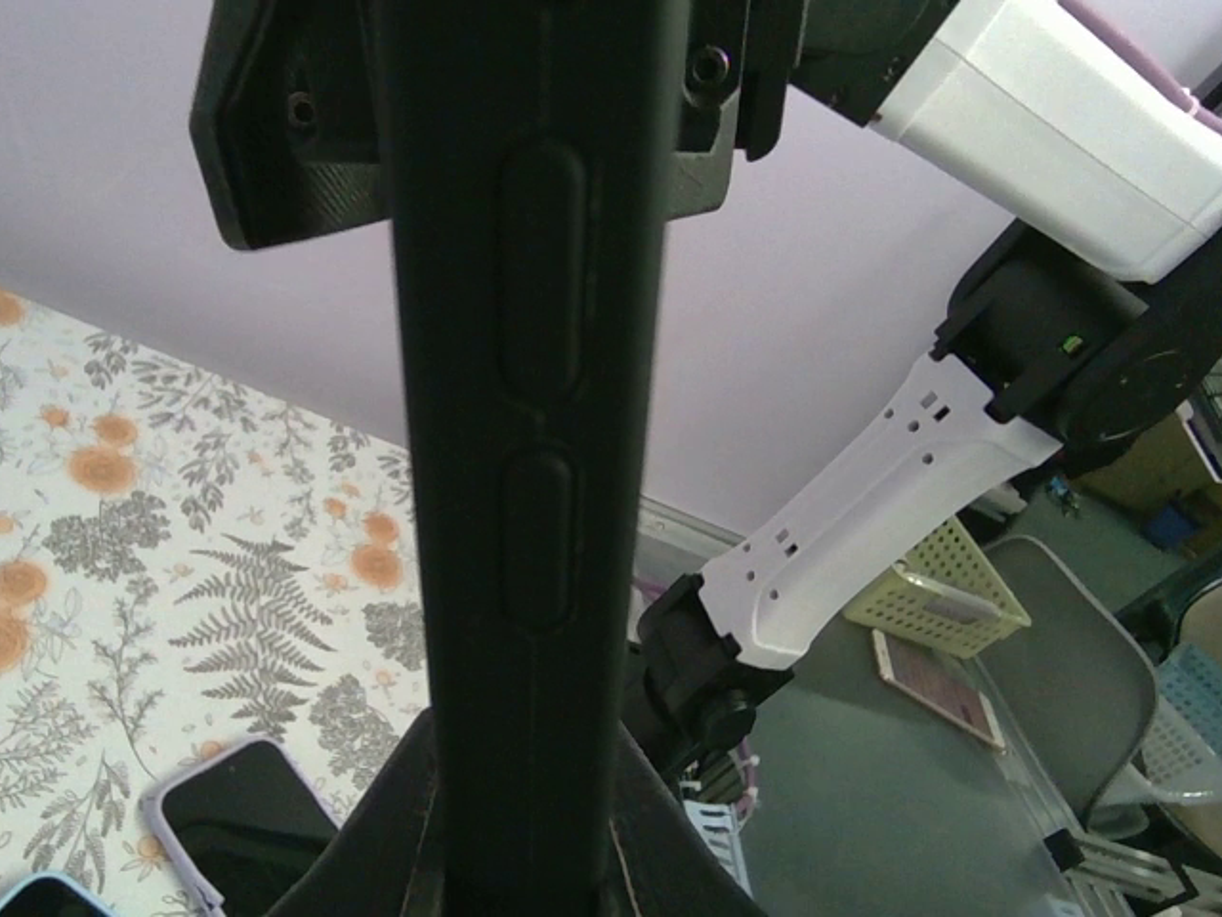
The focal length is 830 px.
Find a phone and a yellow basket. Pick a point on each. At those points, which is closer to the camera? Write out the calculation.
Phone: pixel (241, 820), depth: about 41.0 cm
Yellow basket: pixel (898, 606), depth: about 85.5 cm
Compare the depths: 41.0 < 85.5
Closer: phone
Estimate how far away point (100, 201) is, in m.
0.644
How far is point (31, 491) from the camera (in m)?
0.503
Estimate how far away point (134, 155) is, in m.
0.626
